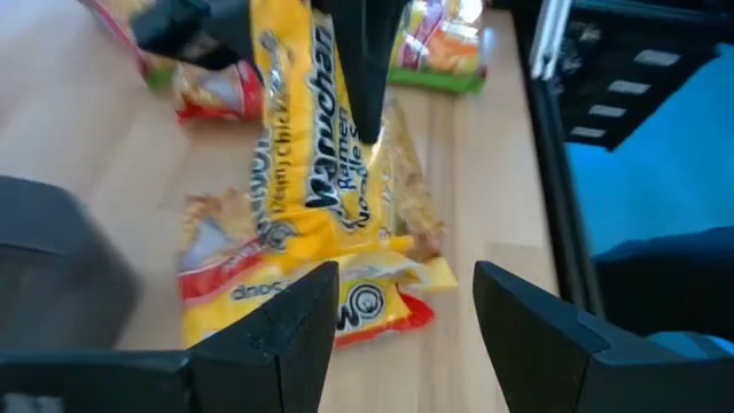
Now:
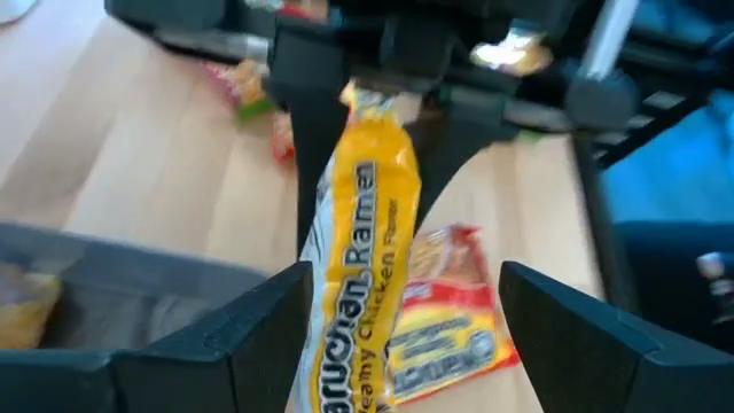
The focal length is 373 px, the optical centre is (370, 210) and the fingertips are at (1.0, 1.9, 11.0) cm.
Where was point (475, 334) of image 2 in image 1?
[358, 287]
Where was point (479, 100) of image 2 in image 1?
out of view
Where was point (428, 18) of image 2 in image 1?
out of view
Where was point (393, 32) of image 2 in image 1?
out of view
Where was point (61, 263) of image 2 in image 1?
out of view
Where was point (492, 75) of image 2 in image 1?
out of view
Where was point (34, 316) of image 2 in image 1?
out of view
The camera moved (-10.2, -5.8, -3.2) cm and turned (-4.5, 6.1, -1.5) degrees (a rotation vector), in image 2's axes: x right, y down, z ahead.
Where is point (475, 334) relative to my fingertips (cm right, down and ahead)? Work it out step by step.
In image 1: (358, 287)
Lens distortion: small
Corrected for the turn = (358, 287) rotated by (4.5, -6.1, 1.5) degrees = (317, 257)
Shift in x = 317 - 475 = -158 px
Pixels from centre = 317 - 370 = -53 px
Depth = (focal length * move right - pixels from centre * move ahead) / shift = (373 * (-10.2) - (-53) * (-3.2)) / (-158) = (-3804.6 - 169.6) / (-158) = -3974.2 / (-158) = 25.2 cm
Right of the camera = (x - centre x) * depth / focal length = (475 - 370) * 25.2 / 373 = 7.1 cm
Down from the camera = (y - centre y) * depth / focal length = (334 - 210) * 25.2 / 373 = 8.4 cm
From the fingertips = (right, down, depth) - fingertips = (7.1, 8.4, 25.2) - (1.0, 1.9, 11.0) = (6.1, 6.5, 14.2) cm
Would closing now pinch that exact spot? no
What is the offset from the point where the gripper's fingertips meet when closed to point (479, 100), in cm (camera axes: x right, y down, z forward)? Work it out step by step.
In image 1: out of view, so can't triangulate
Depth: about 14.6 cm
Right of the camera = (x - centre x) * depth / focal length = (479 - 370) * 14.6 / 373 = 4.3 cm
Down from the camera = (y - centre y) * depth / focal length = (100 - 210) * 14.6 / 373 = -4.3 cm
From the fingertips = (right, down, depth) - fingertips = (4.3, -4.3, 14.6) - (1.0, 1.9, 11.0) = (3.3, -6.2, 3.6) cm
Would closing now pinch that exact spot? no
